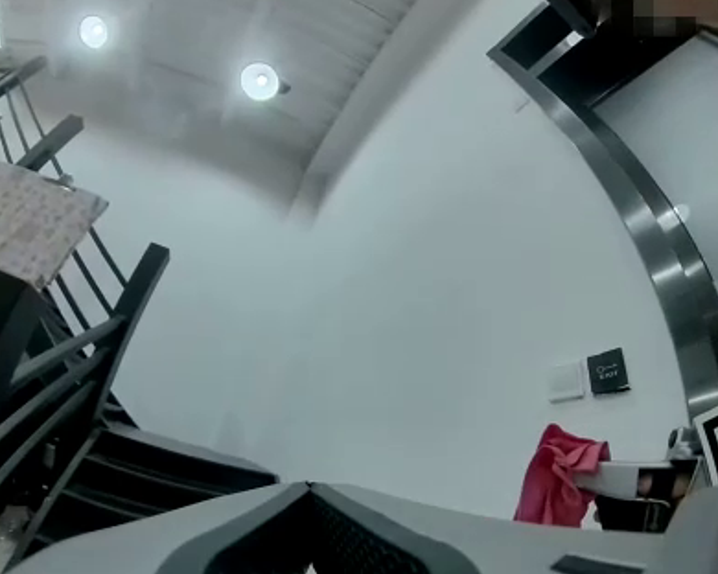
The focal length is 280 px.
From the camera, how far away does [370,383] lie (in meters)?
1.209

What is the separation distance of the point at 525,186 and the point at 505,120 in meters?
0.452

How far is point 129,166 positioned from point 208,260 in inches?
69.10

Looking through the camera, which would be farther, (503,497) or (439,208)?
(439,208)

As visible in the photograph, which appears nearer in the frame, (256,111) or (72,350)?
(72,350)

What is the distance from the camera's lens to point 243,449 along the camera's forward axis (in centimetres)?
235.0

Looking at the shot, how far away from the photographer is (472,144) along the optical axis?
1.295 meters

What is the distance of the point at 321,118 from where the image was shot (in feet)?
13.349

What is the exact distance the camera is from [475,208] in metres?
1.107

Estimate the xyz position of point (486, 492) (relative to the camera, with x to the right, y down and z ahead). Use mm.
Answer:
(342, 497, 564)

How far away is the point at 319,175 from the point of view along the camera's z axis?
446.7 cm

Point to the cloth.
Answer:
(562, 477)

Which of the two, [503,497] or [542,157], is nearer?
[503,497]

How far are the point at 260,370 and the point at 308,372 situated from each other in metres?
1.225

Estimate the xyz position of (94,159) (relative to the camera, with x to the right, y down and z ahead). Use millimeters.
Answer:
(-3272, -1831, 2558)

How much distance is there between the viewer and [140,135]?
10.166 feet

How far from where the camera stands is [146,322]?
232.8cm

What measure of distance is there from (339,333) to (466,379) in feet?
3.303
